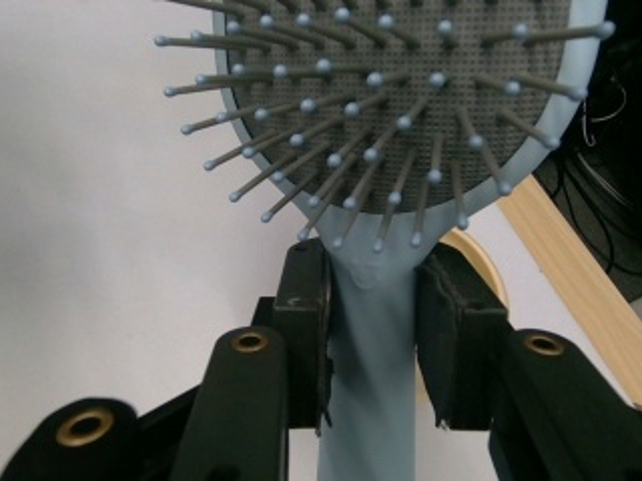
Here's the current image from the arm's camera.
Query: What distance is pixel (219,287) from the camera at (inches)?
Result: About 11.8 inches.
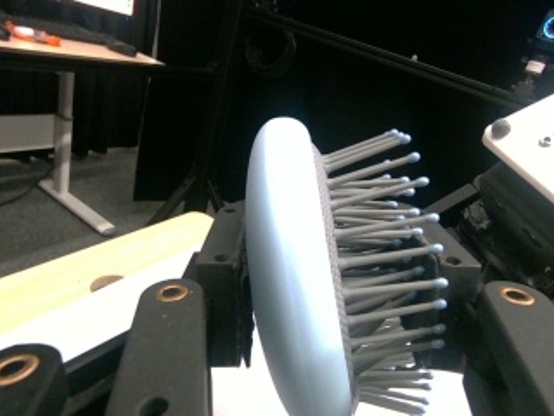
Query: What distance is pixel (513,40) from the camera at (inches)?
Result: About 40.7 inches.
